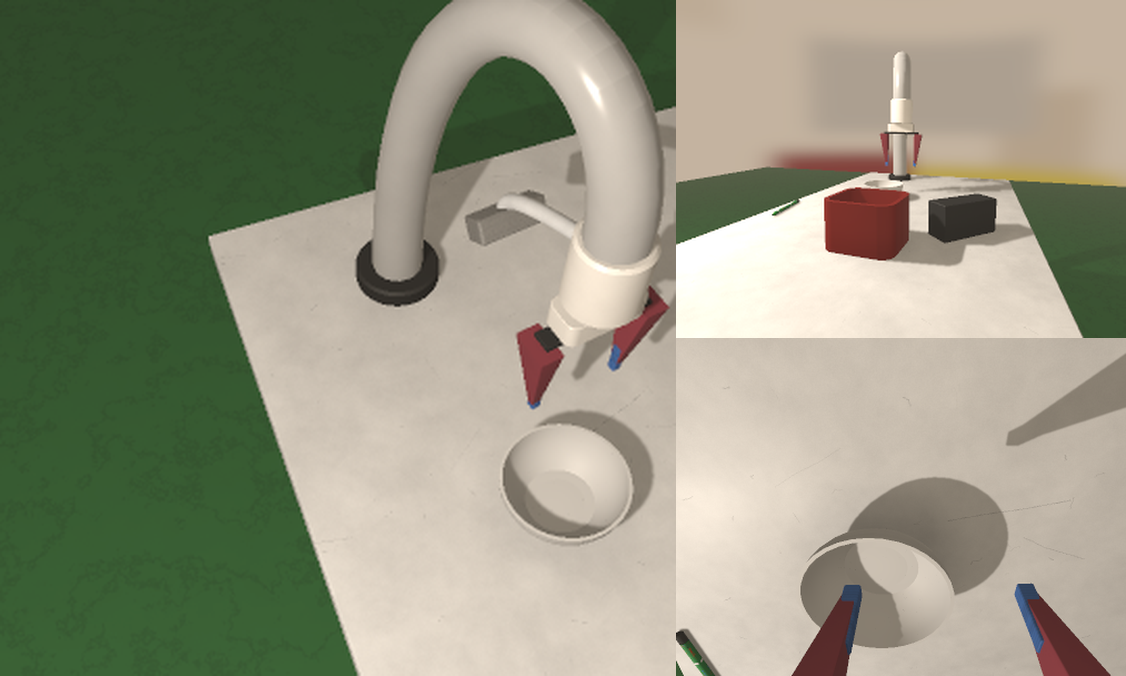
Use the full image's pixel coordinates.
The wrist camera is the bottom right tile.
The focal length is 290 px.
### Give me the range from the camera to the pen at pixel (699, 663). Answer in inches.
12.7

### What distance is the bowl at pixel (887, 584) from the camera at, in inches?
10.1

### Let me know the depth of the spot at pixel (759, 414). Answer in inches.
7.7

### Tell me how far into the scene the spot at pixel (887, 571) sits, measured from the camera. Answer in inches.
9.8

